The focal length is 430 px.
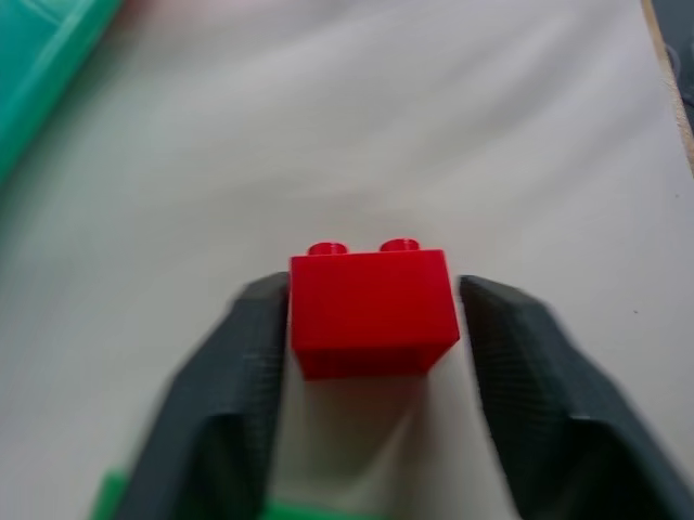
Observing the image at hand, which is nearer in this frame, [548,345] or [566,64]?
[548,345]

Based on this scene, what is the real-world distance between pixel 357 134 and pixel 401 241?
0.051 metres

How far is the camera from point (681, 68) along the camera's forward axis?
14.8 centimetres

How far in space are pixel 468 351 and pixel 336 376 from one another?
0.032 metres

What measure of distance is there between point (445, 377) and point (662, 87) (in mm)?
129

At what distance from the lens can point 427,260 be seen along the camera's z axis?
95 mm

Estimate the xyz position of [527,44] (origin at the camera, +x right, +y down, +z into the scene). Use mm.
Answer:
(67, -81, 157)

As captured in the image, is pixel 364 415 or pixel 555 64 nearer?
pixel 364 415

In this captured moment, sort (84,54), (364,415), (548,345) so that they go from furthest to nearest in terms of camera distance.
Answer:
(84,54), (364,415), (548,345)

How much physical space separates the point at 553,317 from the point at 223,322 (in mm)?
60

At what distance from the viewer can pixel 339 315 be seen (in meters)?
0.089

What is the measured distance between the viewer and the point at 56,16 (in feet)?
0.425

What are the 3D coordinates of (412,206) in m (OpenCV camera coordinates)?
(0.019, -0.016, 0.122)

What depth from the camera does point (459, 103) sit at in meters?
0.144

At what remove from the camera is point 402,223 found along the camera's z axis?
0.118m

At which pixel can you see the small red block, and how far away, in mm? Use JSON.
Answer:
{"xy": [371, 310], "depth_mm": 90}

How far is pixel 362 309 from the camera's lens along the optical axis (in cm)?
9.0

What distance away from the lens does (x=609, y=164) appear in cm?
13.0
